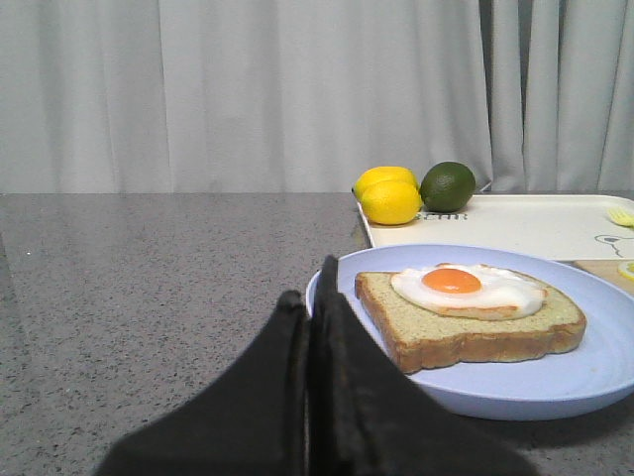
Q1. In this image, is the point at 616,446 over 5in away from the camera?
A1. yep

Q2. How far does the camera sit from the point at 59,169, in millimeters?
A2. 782mm.

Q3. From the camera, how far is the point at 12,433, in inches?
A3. It's about 10.0in away.

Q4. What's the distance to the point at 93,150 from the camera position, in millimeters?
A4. About 772mm.

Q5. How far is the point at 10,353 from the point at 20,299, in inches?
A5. Looks like 3.8in.

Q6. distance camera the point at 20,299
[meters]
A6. It's about 0.412m away.

